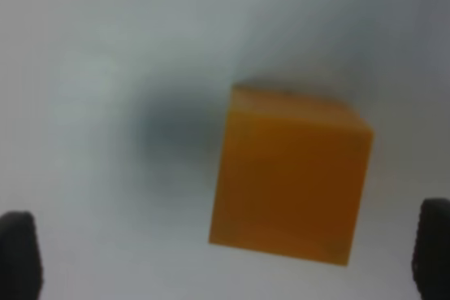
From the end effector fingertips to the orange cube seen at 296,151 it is 0.03 m.
